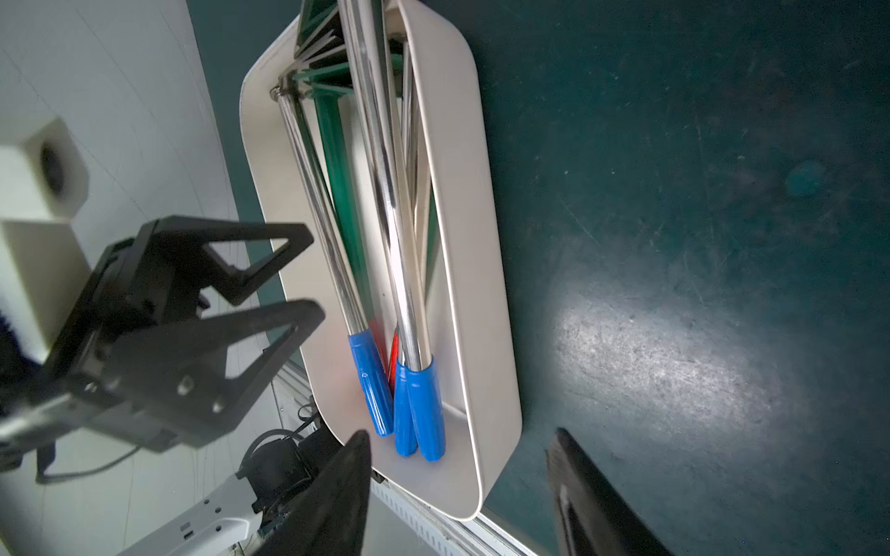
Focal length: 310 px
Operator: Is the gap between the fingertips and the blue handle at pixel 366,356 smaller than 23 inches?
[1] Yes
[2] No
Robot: 1
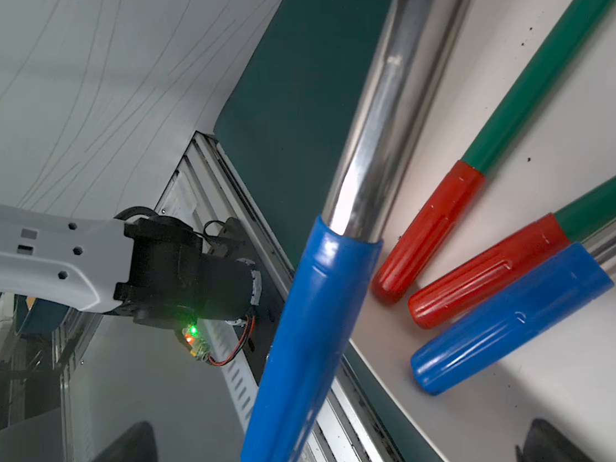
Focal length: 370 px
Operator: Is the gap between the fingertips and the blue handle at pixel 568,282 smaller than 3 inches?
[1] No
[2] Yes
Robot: 1
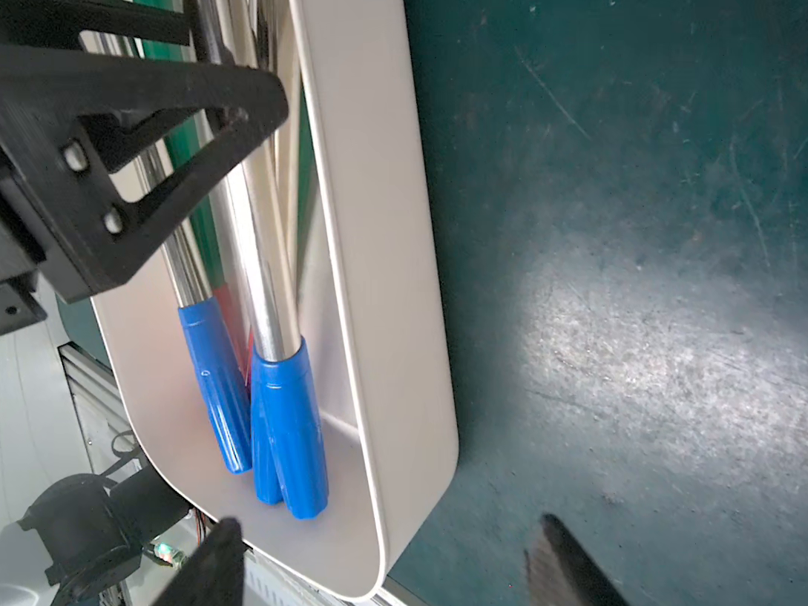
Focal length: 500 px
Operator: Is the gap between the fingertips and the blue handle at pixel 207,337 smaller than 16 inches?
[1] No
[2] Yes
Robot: 2
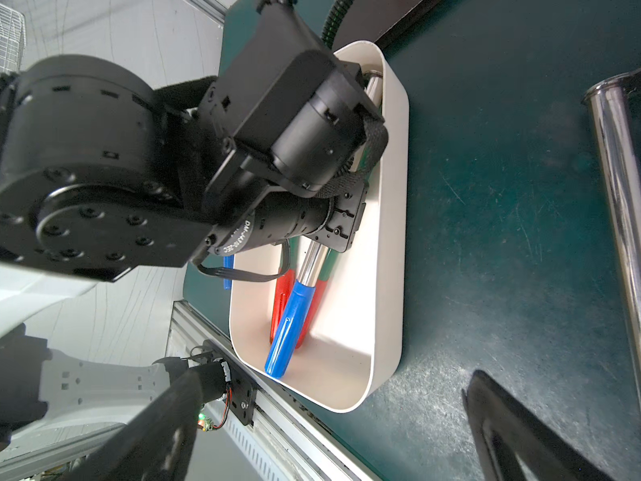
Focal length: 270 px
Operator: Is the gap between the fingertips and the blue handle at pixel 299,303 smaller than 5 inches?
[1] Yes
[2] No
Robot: 2
